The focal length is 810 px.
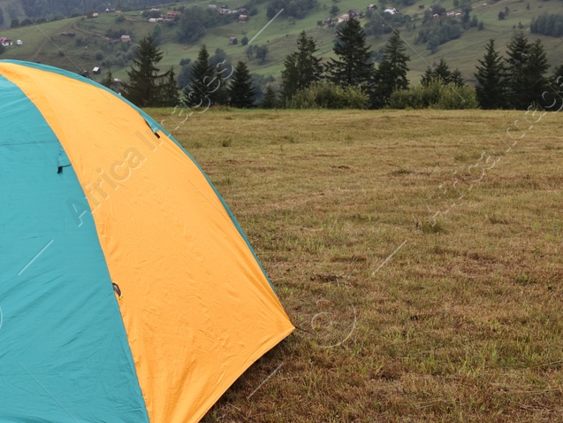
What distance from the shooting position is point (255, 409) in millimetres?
6671

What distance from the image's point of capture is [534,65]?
68.8 m

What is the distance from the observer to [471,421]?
667cm

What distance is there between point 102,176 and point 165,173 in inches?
41.8

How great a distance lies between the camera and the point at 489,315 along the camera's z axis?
910cm

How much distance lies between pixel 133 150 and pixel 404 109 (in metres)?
29.7

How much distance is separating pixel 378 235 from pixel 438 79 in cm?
3165

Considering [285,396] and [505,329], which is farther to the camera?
[505,329]

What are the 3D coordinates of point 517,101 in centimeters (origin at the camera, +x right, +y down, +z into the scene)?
(1855, -897, 6858)

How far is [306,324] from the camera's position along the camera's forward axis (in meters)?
8.70

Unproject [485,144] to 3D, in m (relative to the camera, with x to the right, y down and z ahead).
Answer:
(5.28, -1.81, 22.57)

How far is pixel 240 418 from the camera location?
21.4 ft

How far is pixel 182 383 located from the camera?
6.31m

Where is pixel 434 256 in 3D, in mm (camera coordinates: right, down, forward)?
(1987, 570, 11447)

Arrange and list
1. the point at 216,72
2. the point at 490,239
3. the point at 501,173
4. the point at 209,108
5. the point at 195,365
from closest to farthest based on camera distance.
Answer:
the point at 195,365 < the point at 490,239 < the point at 501,173 < the point at 209,108 < the point at 216,72

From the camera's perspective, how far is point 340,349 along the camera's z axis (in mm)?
8031

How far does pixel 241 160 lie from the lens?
64.8ft

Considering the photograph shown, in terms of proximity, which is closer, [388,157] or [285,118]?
[388,157]

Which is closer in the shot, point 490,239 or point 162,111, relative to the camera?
point 490,239

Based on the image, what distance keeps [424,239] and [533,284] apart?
230 centimetres

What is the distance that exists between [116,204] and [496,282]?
17.7 ft

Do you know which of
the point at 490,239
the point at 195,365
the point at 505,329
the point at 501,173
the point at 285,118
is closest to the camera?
the point at 195,365

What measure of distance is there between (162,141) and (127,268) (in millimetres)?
2216
